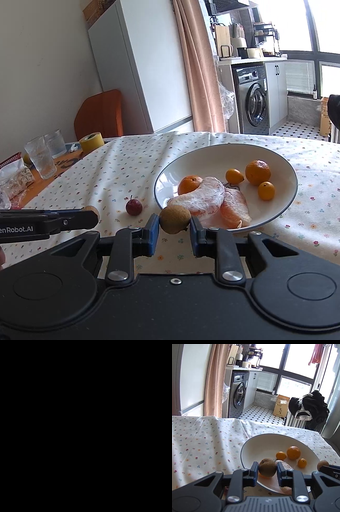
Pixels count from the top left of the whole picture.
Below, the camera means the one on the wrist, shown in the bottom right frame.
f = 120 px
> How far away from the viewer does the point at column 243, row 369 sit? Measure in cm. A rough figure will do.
Approx. 159 cm.
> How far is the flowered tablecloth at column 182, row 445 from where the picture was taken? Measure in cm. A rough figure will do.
Approx. 29 cm.
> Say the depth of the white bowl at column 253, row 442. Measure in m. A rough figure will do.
Approx. 0.31 m.
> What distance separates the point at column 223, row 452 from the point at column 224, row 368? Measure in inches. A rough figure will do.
Approx. 42 in.
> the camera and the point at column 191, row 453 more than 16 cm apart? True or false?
True.
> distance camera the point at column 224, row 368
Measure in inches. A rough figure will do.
Approx. 42 in.
